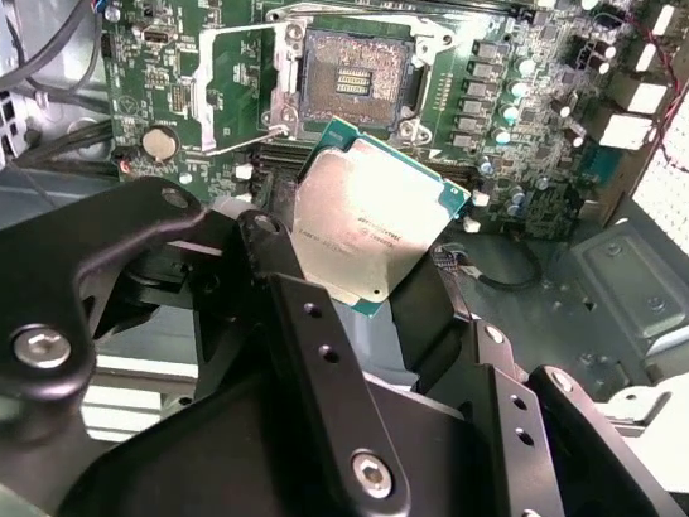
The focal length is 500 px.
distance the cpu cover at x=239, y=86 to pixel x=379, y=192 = 18.3 centimeters
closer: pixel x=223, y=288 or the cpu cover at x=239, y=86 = pixel x=223, y=288
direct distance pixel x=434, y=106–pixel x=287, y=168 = 9.7 centimeters
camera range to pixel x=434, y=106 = 29.4 centimeters
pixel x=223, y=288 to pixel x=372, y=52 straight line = 20.7 centimeters
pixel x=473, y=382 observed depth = 10.3 centimeters
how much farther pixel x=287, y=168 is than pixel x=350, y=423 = 24.6 centimeters
